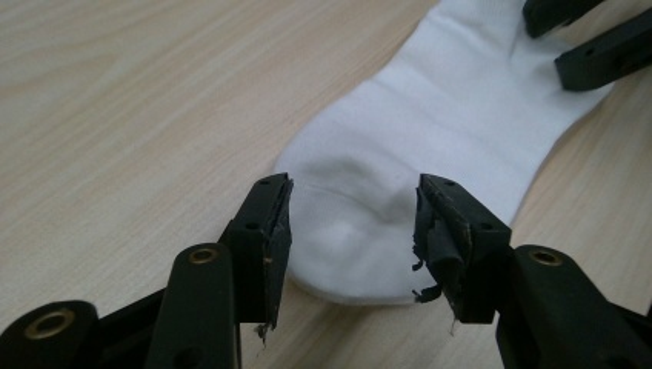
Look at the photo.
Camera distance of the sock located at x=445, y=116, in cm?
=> 13.9
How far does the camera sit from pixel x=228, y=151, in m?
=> 0.141
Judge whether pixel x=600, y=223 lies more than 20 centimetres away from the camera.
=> No
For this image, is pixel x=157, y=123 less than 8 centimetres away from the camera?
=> No
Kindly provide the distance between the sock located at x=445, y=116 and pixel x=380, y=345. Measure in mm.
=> 92
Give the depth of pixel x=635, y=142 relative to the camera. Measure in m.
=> 0.161
